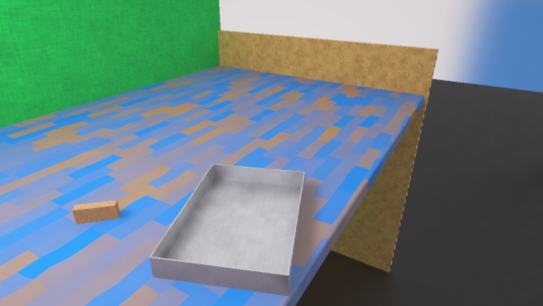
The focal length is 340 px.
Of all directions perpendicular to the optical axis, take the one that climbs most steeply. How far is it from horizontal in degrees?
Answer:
64
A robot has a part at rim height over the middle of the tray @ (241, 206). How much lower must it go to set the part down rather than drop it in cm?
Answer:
3
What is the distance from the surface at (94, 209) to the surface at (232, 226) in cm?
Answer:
19
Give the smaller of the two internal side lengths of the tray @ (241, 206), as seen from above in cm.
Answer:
16
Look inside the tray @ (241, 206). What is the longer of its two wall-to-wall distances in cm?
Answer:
22
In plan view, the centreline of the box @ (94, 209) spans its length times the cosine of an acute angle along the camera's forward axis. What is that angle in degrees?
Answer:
77
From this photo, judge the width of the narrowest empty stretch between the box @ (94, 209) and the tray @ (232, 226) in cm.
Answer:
10
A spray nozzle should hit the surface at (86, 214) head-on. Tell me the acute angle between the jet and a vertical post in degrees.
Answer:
90
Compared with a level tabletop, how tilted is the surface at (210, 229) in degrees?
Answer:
0
